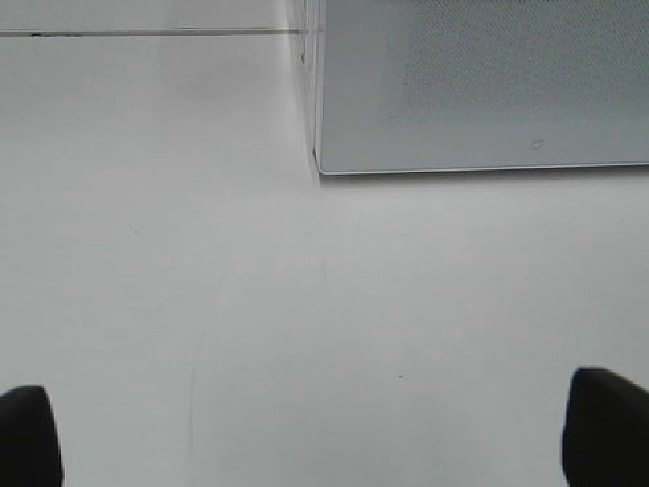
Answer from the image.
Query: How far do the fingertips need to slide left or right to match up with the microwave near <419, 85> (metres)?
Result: Something like 0.085 m right.
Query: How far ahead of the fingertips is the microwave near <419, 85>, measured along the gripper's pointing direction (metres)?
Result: Close to 0.405 m.
